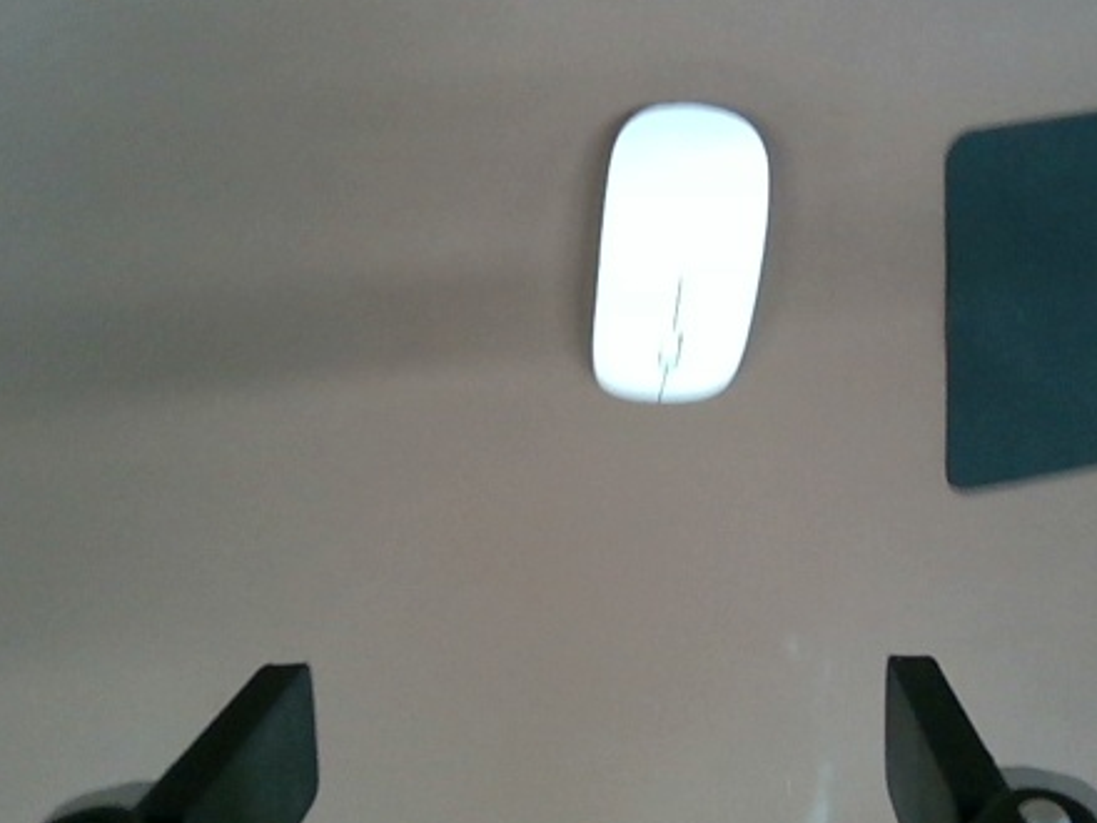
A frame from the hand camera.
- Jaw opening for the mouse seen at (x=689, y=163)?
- roughly 5.9 centimetres
